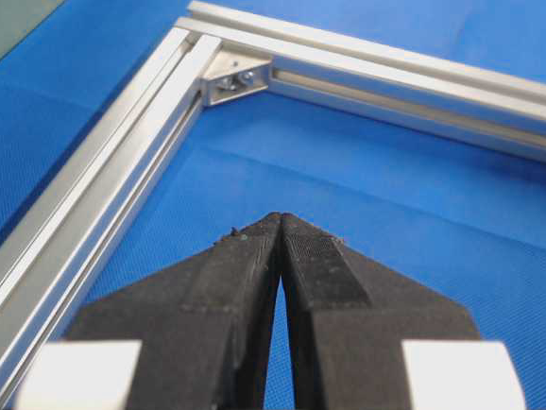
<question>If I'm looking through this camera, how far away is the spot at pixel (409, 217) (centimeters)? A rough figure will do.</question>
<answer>29 centimeters, roughly.</answer>
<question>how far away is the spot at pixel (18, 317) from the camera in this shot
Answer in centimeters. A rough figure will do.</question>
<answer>Roughly 22 centimeters from the viewpoint.</answer>
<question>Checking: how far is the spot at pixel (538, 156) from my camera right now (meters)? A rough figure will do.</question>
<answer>Close to 0.32 meters.</answer>
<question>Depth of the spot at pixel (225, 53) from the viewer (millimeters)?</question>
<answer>Estimated at 345 millimeters.</answer>
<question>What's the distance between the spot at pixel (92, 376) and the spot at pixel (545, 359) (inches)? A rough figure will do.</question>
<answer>roughly 9 inches</answer>
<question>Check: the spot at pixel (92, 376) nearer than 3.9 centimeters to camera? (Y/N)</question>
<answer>N</answer>
